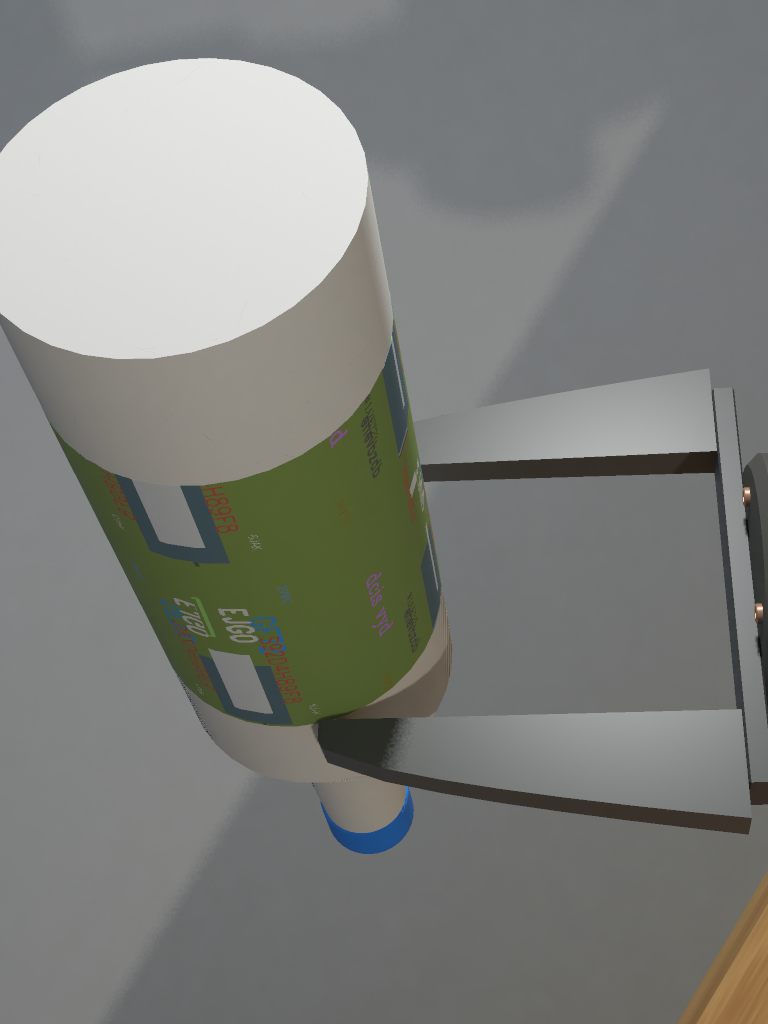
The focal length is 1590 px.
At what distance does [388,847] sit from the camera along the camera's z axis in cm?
54.0

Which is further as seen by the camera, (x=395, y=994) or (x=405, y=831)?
(x=395, y=994)

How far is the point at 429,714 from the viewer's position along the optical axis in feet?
1.43

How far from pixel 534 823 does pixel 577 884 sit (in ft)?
0.24

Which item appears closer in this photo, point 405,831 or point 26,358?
point 26,358

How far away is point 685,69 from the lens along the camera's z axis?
5.339 ft

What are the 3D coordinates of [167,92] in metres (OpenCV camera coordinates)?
(-0.043, -0.083, 0.314)

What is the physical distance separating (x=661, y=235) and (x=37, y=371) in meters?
1.39

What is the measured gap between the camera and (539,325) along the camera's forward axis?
63.52 inches

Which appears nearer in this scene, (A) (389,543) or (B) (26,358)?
(B) (26,358)

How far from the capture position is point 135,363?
279mm

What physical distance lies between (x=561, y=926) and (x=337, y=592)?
129.7 centimetres

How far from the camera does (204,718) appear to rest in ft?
1.40

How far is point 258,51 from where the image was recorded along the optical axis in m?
1.63

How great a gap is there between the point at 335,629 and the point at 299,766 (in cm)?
7.0

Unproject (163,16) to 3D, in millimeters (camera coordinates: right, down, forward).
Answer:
(-226, -509, 1636)

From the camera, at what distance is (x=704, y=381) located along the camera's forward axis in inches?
17.28
